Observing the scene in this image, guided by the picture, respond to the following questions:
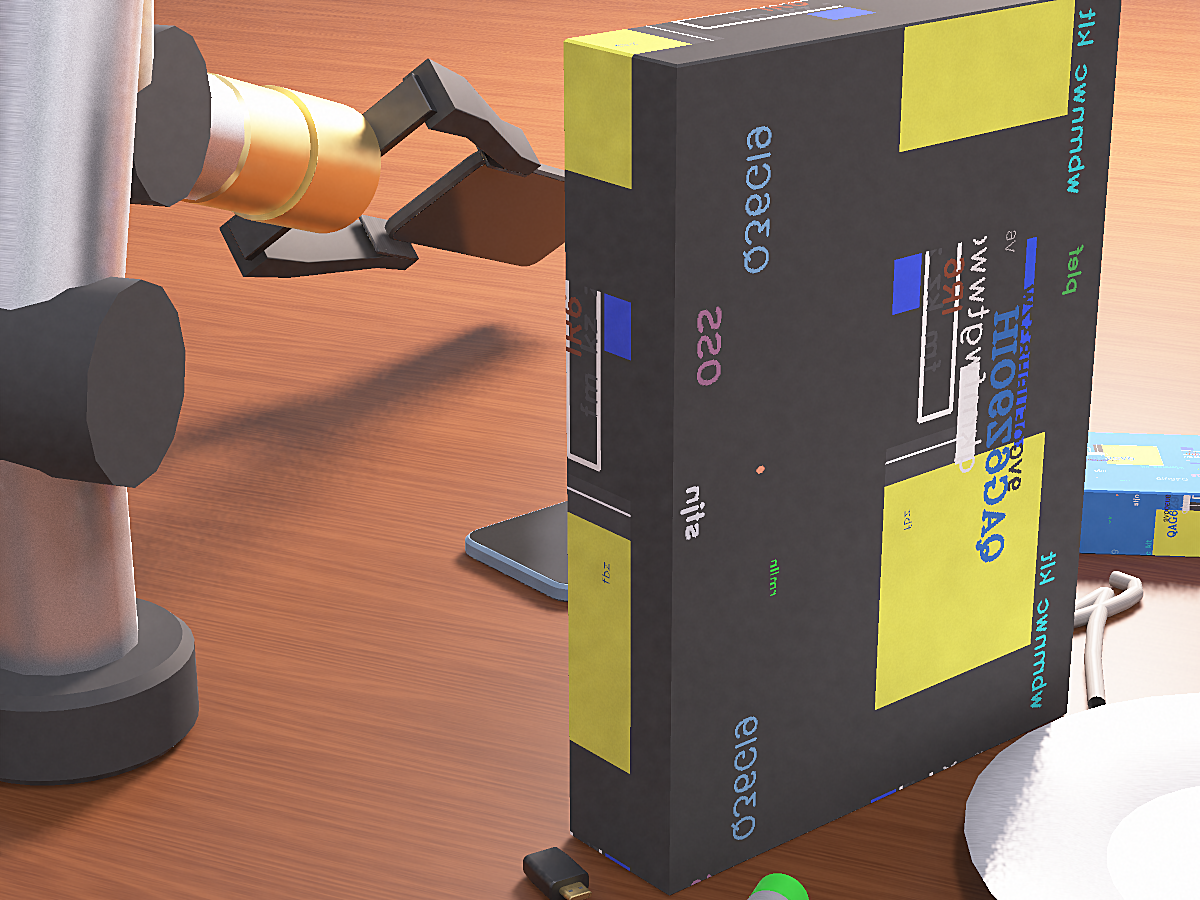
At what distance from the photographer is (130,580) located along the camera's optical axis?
0.838 m

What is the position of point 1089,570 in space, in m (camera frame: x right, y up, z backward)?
(0.207, -0.051, -0.993)

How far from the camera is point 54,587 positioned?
2.667 ft

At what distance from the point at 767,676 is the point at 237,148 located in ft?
1.239

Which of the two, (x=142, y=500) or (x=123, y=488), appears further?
(x=142, y=500)

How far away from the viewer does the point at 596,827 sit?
0.775 metres

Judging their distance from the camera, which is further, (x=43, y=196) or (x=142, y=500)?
(x=142, y=500)

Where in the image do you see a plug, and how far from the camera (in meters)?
[557, 875], 0.751 meters

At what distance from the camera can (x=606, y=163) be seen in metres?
0.691

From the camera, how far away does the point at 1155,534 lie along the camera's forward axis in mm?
1002

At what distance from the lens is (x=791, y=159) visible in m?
0.696

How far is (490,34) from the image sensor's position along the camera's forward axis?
6.886 ft

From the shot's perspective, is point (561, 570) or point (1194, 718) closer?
point (1194, 718)

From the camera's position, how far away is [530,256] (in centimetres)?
130.7

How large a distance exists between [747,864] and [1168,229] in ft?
2.728

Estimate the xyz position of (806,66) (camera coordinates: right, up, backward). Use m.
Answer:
(0.061, 0.113, -0.689)

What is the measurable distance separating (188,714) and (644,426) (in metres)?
0.240

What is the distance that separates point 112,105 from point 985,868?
38.2 cm
